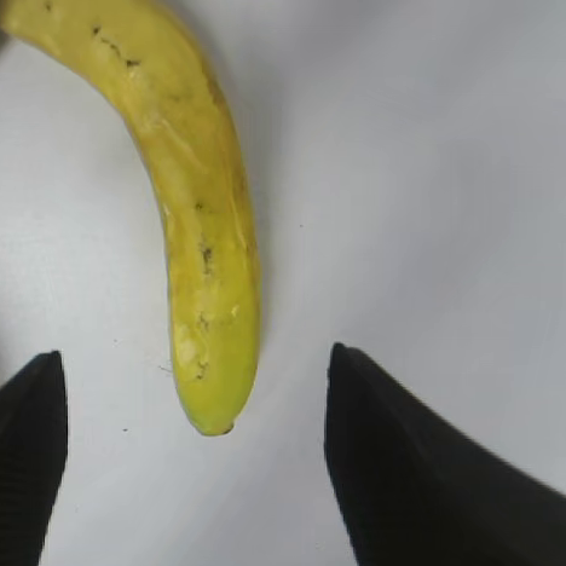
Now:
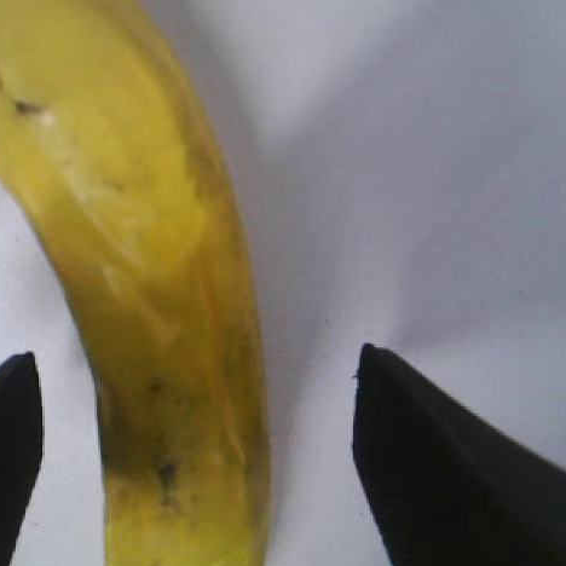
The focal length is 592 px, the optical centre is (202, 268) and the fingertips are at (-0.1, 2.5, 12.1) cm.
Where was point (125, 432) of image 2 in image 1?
[183, 234]
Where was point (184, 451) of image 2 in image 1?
[215, 241]
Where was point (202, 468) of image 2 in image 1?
[225, 250]
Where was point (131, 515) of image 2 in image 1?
[186, 286]
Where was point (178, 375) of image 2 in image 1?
[210, 197]
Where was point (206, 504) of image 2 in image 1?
[227, 272]
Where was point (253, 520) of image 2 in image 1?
[252, 282]
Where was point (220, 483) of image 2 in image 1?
[234, 259]
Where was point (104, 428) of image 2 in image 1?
[169, 236]
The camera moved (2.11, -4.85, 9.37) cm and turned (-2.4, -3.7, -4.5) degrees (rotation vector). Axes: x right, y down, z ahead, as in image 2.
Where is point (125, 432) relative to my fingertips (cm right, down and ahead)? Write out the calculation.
In image 1: (183, 234)
Lens distortion: small
Without the rotation = (183, 234) rotated by (2.4, 3.7, 4.5) degrees = (225, 209)
Shift in y = 209 - 432 = -223 px
Pixels from centre = 209 - 268 = -59 px
Depth = (focal length * move down - pixels from centre * move ahead) / shift = (592 * (-4.85) - (-59) * 9.37) / (-223) = (-2871.2 - (-552.83)) / (-223) = -2318.37 / (-223) = 10.4 cm
Right of the camera = (x - centre x) * depth / focal length = (125 - 202) * 10.4 / 592 = -1.4 cm
Down from the camera = (y - centre y) * depth / focal length = (432 - 268) * 10.4 / 592 = 2.9 cm
From the fingertips = (right, down, depth) - fingertips = (-1.4, 2.9, 10.4) - (-0.1, 2.5, 12.1) = (-1.3, 0.4, -1.7) cm
If I closed now, would that point be between the fingertips? yes
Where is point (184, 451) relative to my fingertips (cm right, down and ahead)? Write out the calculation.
In image 1: (215, 241)
Lens distortion: small
Without the rotation = (215, 241) rotated by (2.4, 3.7, 4.5) degrees = (256, 219)
Shift in y = 219 - 451 = -232 px
Pixels from centre = 219 - 268 = -49 px
Depth = (focal length * move down - pixels from centre * move ahead) / shift = (592 * (-4.85) - (-49) * 9.37) / (-232) = (-2871.2 - (-459.13)) / (-232) = -2412.07 / (-232) = 10.4 cm
Right of the camera = (x - centre x) * depth / focal length = (184 - 202) * 10.4 / 592 = -0.3 cm
Down from the camera = (y - centre y) * depth / focal length = (451 - 268) * 10.4 / 592 = 3.2 cm
From the fingertips = (right, down, depth) - fingertips = (-0.3, 3.2, 10.4) - (-0.1, 2.5, 12.1) = (-0.2, 0.7, -1.7) cm
If I closed now, would that point be between the fingertips? yes
